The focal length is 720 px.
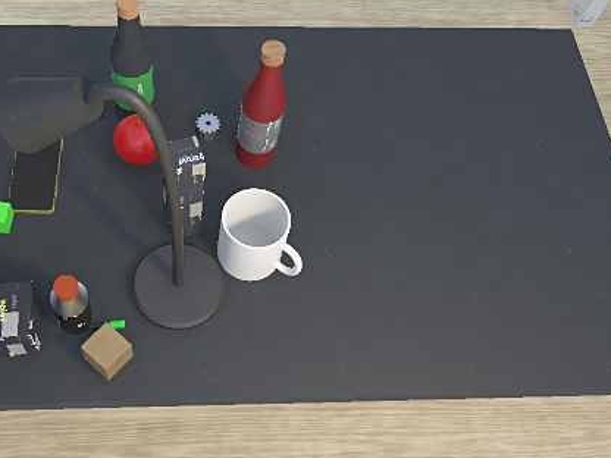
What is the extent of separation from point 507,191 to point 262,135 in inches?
15.68

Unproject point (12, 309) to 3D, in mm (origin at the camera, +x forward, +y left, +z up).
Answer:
(862, 367, -100)

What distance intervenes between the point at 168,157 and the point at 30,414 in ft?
3.23

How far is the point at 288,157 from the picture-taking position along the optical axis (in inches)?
44.36

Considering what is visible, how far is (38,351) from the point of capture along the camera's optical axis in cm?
90.4

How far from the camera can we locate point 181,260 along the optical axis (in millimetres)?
903

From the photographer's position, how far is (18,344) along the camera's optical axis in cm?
87.1

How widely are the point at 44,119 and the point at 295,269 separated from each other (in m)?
0.42

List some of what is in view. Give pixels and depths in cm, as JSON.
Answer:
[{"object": "bottle", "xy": [131, 55], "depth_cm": 97.6}, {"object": "mug", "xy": [254, 228], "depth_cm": 105.3}, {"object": "phone", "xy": [35, 179], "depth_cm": 102.4}]

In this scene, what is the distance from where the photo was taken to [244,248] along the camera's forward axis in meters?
0.93

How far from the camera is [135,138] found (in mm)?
1019

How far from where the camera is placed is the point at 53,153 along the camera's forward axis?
1.05 meters

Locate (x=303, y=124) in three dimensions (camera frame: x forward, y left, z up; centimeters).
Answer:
(116.2, 0.7, 16.7)

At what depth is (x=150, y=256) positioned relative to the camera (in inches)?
38.88
